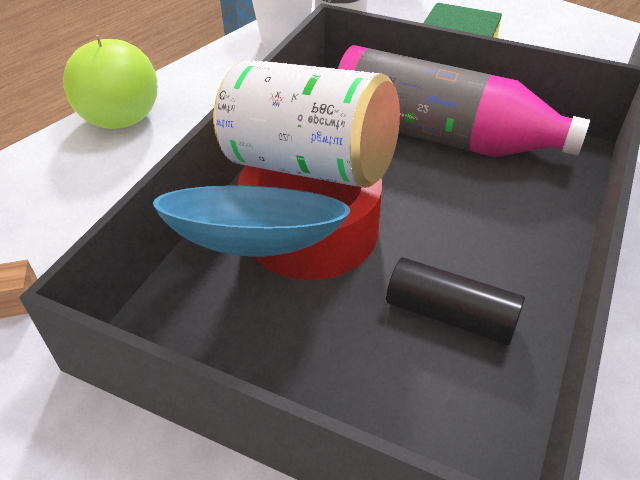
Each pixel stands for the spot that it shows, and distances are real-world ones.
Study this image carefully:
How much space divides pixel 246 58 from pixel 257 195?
0.973ft

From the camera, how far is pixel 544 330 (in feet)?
1.361

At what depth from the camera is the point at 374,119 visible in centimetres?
39.0

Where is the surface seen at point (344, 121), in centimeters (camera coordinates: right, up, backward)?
(1.5, 7.2, -37.5)

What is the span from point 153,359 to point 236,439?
6.8cm

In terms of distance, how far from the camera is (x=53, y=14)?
7.415ft

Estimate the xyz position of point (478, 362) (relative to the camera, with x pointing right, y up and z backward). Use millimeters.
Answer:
(102, -79, -398)

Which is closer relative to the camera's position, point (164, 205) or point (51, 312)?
point (51, 312)

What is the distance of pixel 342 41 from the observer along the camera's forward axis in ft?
2.001

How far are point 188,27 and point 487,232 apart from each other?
1943mm

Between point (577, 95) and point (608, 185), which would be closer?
point (608, 185)

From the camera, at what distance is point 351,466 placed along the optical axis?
1.003 feet

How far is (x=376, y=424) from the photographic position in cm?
36.9

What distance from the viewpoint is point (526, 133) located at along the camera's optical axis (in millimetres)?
503

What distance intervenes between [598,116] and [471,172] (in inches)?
5.06

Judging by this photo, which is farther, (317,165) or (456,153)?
(456,153)

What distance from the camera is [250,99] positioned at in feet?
1.327
